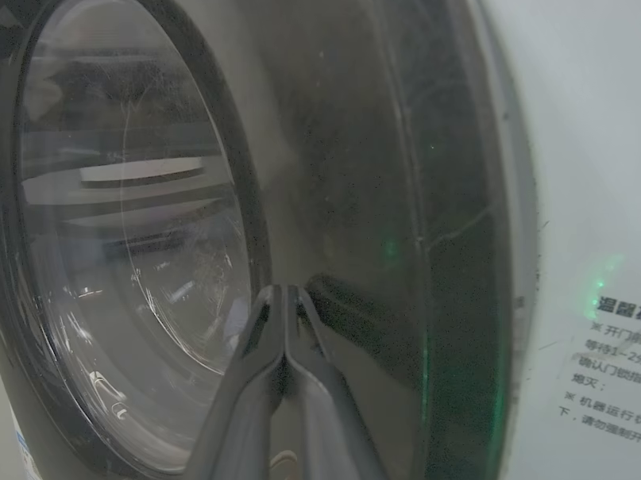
### Please verify whether the lens is less than 7 inches from the spot at pixel 604,374. (Y/N)
Y.

### Is the spot at pixel 612,125 in excess of 6.2 inches from the lens? (Y/N)
N.

### The spot at pixel 569,185: less than 8 inches from camera? (Y/N)
Y.

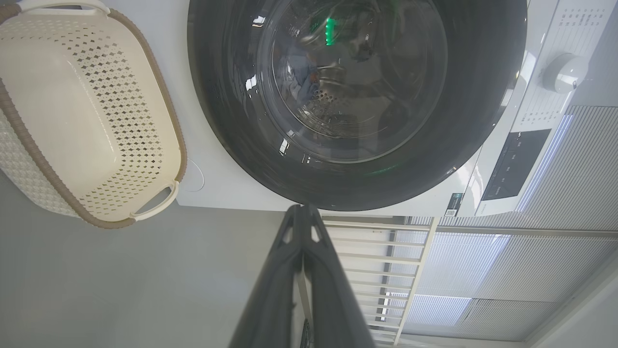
### Please verify whether the lens is less than 40 inches from the spot at pixel 431,197. (Y/N)
Y.

### Is the door seen at 231,135 in excess of 20 inches from the lens? (Y/N)
N.

### The spot at pixel 151,159: less than 7 inches from camera? (Y/N)
N.

